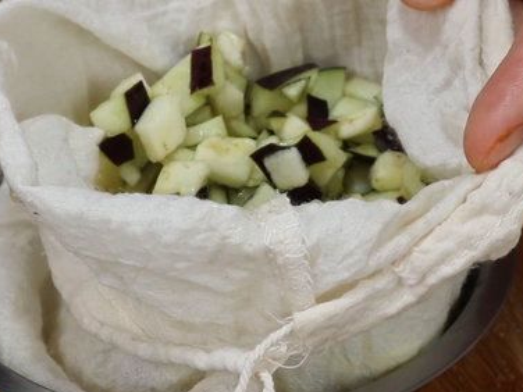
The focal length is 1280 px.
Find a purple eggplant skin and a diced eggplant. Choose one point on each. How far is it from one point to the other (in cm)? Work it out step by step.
Purple eggplant skin: at (283, 77), depth ≈ 37.0 cm
Diced eggplant: at (162, 127), depth ≈ 33.9 cm
Difference in the image plane ≈ 3.7 cm
Depth difference = 37.0 - 33.9 = 3.1 cm
Distance = √(difference in the image plane² + depth difference²) = √(3.7² + 3.1²) = 4.8 cm
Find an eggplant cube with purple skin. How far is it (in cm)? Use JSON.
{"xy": [227, 159], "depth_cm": 33.9}
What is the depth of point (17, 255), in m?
0.363
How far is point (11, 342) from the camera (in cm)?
33.6
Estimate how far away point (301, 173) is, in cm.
33.8
